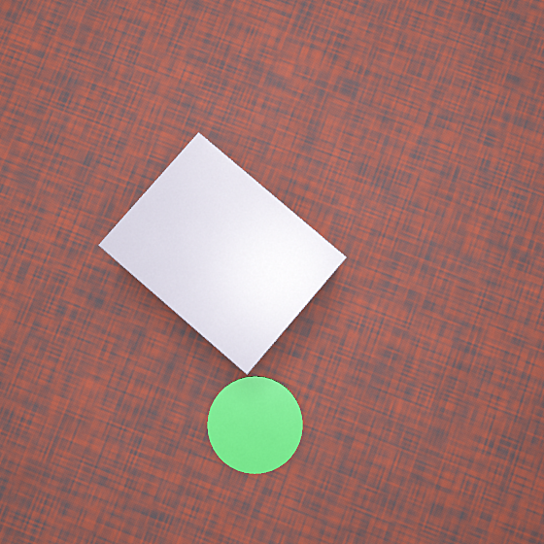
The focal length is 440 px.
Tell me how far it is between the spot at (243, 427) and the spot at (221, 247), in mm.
177
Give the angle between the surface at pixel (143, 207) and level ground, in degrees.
0
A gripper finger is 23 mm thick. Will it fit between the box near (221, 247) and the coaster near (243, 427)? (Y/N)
N.
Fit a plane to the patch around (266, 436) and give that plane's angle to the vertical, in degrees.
90
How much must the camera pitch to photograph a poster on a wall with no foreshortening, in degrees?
86
